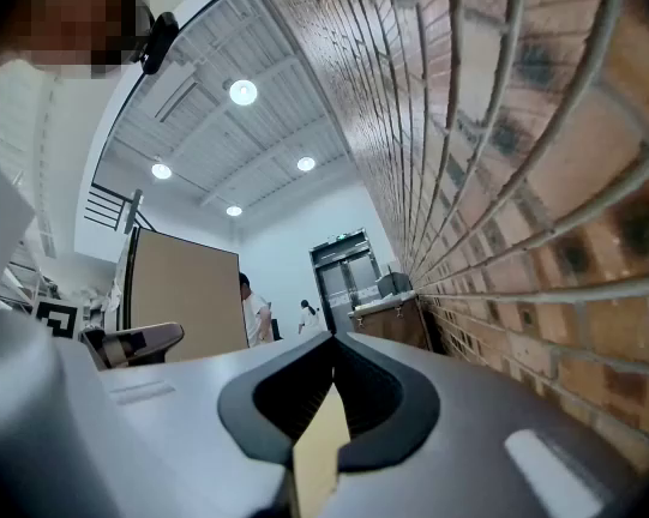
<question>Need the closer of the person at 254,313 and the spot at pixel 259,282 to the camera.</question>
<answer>the person at 254,313</answer>
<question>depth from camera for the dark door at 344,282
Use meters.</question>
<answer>5.083 metres</answer>
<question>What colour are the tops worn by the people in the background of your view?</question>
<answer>The people in the background are wearing white tops.</answer>
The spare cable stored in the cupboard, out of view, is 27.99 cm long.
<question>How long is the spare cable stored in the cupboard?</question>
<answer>The spare cable is 27.99 cm long.</answer>
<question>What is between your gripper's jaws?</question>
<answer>A flat, pale yellow piece</answer>
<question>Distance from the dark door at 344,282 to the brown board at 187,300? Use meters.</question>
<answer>4.273 metres</answer>
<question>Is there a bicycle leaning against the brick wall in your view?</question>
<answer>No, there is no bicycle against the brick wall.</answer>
